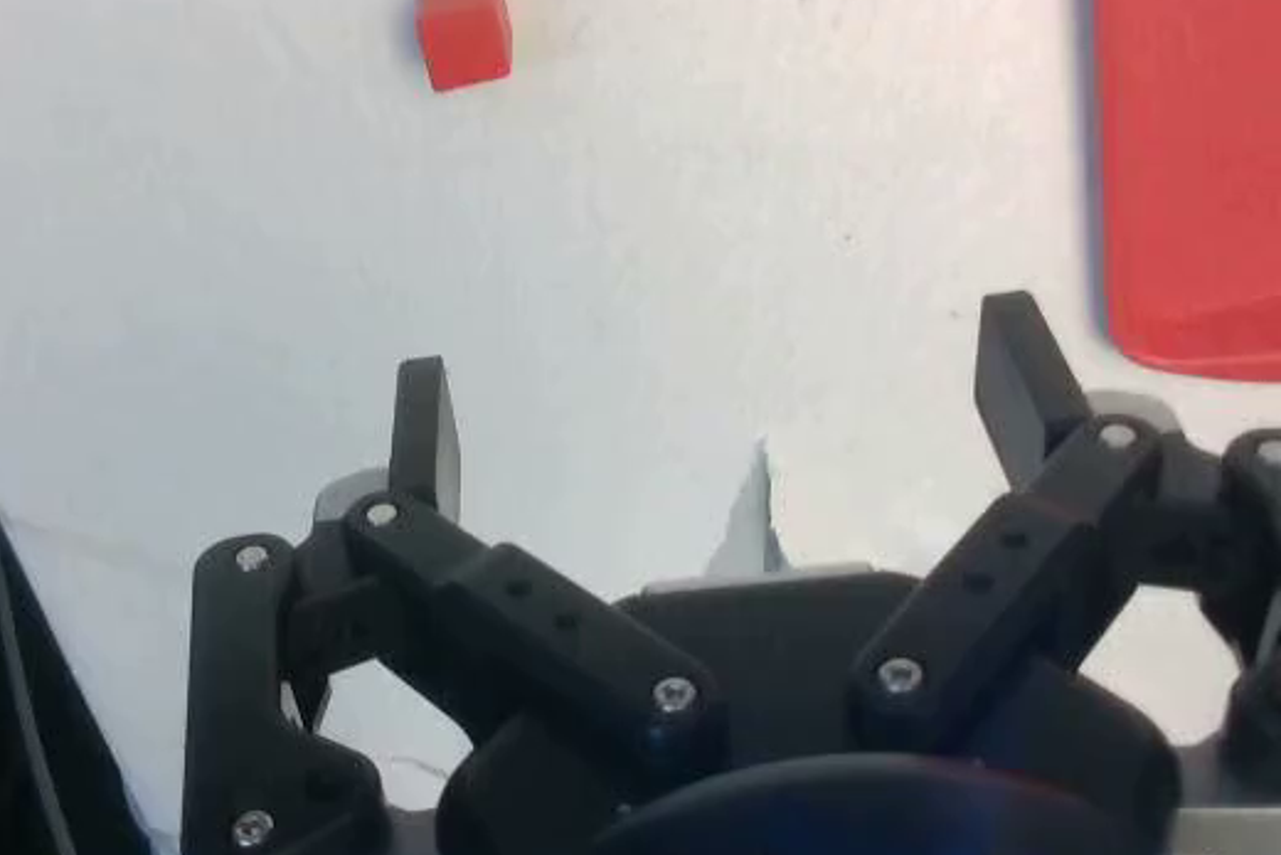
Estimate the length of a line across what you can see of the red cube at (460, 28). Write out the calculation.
True size ≈ 3.2 cm
Endpoints: (418, 39), (507, 18)
Apparent size = √((507 − 418)² + (39 − 18)²) = 91 px
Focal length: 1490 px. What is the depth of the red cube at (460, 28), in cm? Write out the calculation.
Distance from the camera = focal length × true size ÷ apparent size = 1490 × 3.2 ÷ 91 = 52.4 cm
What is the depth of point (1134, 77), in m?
0.553
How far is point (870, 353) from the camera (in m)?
0.656
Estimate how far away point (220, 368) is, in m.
0.675
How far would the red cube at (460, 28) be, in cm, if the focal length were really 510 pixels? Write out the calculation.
Distance from the camera = focal length × true size ÷ apparent size = 510 × 3.2 ÷ 91 = 17.9 cm
